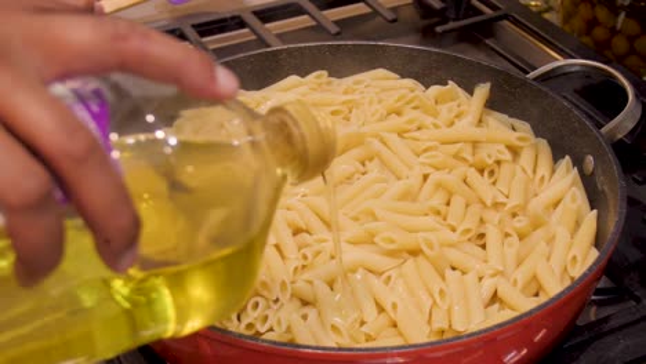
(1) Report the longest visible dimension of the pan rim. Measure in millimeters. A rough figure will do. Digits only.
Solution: 260
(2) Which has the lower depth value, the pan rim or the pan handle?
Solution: pan rim
